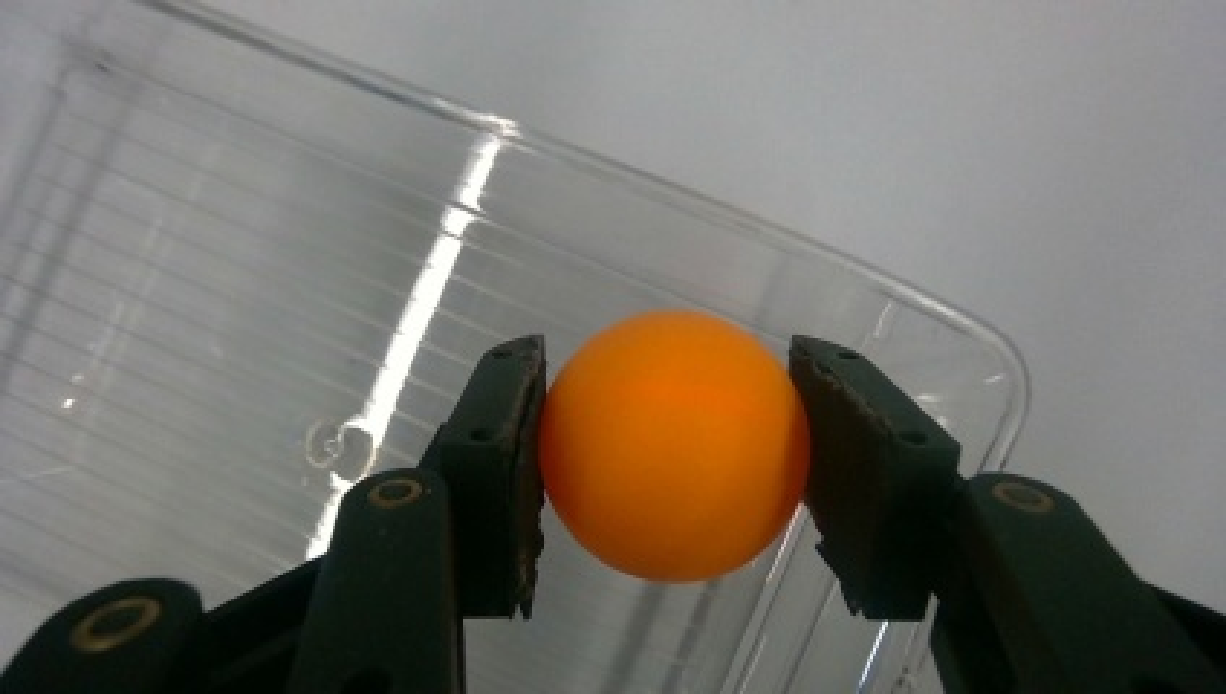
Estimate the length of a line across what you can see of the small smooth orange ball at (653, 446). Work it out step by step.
Real size ≈ 3.3 cm
Endpoints: (542, 446), (808, 446)
Apparent size = 808 - 542 = 266 px
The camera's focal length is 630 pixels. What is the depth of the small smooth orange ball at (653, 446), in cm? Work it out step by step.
Distance = focal length × real size / apparent size = 630 × 3.3 / 266 = 7.8 cm
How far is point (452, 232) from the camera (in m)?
0.182
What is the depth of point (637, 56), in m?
0.182
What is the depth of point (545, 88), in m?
0.183
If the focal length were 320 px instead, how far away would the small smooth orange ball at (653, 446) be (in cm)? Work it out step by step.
Distance = focal length × real size / apparent size = 320 × 3.3 / 266 = 4.0 cm
